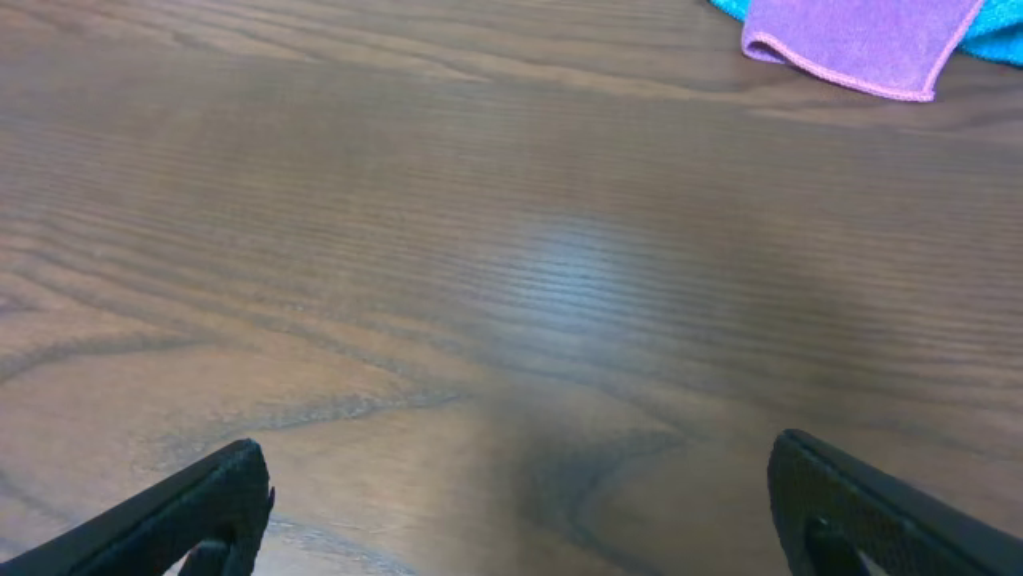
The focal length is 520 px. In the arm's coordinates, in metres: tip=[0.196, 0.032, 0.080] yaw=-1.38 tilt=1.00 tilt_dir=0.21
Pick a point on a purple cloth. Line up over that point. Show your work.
Purple cloth: at (875, 45)
Spot straight below the gripper: (512, 538)
Gap right in the image ≈ 0.190 m
Gap up in the image ≈ 0.232 m
Image right, in the arm's axes = (cos(yaw), sin(yaw)) = (cos(-1.38), sin(-1.38)) = (0.190, -0.982)
Image up, in the arm's axes = (-sin(yaw), cos(yaw)) = (0.982, 0.190)
Move = gap right * image right + gap up * image up = 0.190 * (0.190, -0.982) + 0.232 * (0.982, 0.190) = (0.264, -0.142) m
New position = tip + move = (0.196, 0.032) + (0.264, -0.142) = (0.460, -0.110) m
Length of the move = sqrt(0.264^2 + (-0.142)^2) = 0.300 m
Lined up before moving (within 0.02 m)? 0.300 >= 0.02, so no
